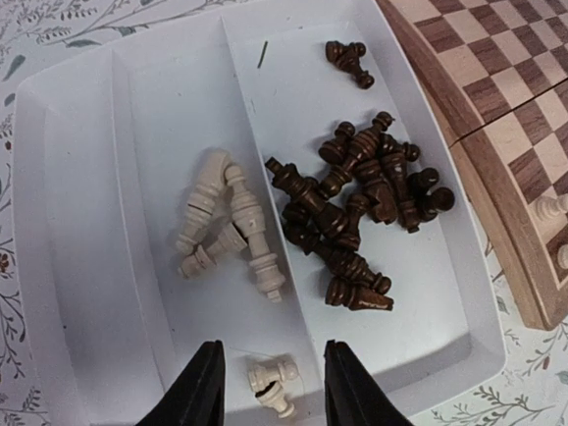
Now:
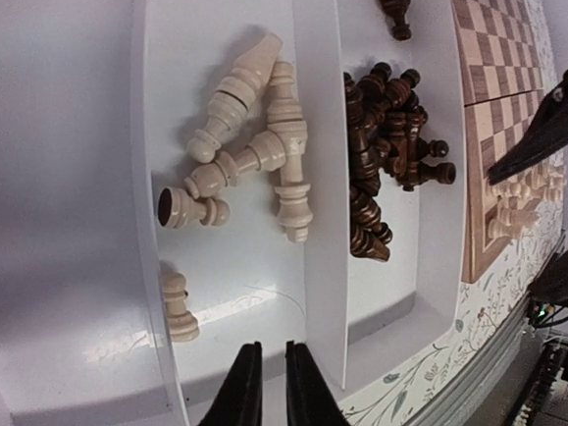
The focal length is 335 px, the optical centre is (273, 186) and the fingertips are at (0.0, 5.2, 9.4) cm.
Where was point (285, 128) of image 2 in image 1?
[239, 215]
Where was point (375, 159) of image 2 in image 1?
[336, 216]
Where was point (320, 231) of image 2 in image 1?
[293, 290]
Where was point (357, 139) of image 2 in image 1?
[310, 204]
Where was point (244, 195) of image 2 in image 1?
[230, 272]
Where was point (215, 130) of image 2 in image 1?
[189, 232]
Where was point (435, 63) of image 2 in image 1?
[406, 96]
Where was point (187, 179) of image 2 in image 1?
[179, 268]
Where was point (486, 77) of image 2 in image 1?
[497, 86]
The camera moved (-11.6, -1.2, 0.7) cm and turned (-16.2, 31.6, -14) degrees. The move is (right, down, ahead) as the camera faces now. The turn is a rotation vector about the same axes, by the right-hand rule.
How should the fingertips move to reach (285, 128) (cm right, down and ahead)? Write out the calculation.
Same point in image 1: (239, 215)
Lens distortion: small
Without the rotation = (239, 215) rotated by (16.2, -31.6, 14) degrees = (19, 73)
Disparity in x = 19 − 285 = -266 px
Pixels from centre = 19 − 273 = -254 px
Depth = (focal length × move right − pixels from centre × move ahead) ÷ disparity = (335 × (-11.6) − (-254) × 0.7) ÷ (-266) = (-3886 − (-177.8)) ÷ (-266) = -3708.2 ÷ (-266) = 13.9 cm
Right of the camera = (x − centre x) × depth ÷ focal length = (285 − 273) × 13.9 ÷ 335 = 0.5 cm
Down from the camera = (y − centre y) × depth ÷ focal length = (128 − 186) × 13.9 ÷ 335 = -2.4 cm
From the fingertips = (right, down, depth) − fingertips = (0.5, -2.4, 13.9) − (0.0, 5.2, 9.4) = (0.5, -7.6, 4.5) cm
Between the fingers? no
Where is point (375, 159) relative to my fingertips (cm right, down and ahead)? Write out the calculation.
Same point in image 1: (336, 216)
Lens distortion: small
Without the rotation = (336, 216) rotated by (16.2, -31.6, 14) degrees = (148, 109)
Disparity in x = 148 − 375 = -227 px
Pixels from centre = 148 − 273 = -125 px
Depth = (focal length × move right − pixels from centre × move ahead) ÷ disparity = (335 × (-11.6) − (-125) × 0.7) ÷ (-227) = (-3886 − (-87.5)) ÷ (-227) = -3798.5 ÷ (-227) = 16.7 cm
Right of the camera = (x − centre x) × depth ÷ focal length = (375 − 273) × 16.7 ÷ 335 = 5.1 cm
Down from the camera = (y − centre y) × depth ÷ focal length = (159 − 186) × 16.7 ÷ 335 = -1.3 cm
From the fingertips = (right, down, depth) − fingertips = (5.1, -1.3, 16.7) − (0.0, 5.2, 9.4) = (5.1, -6.5, 7.3) cm
Between the fingers? no
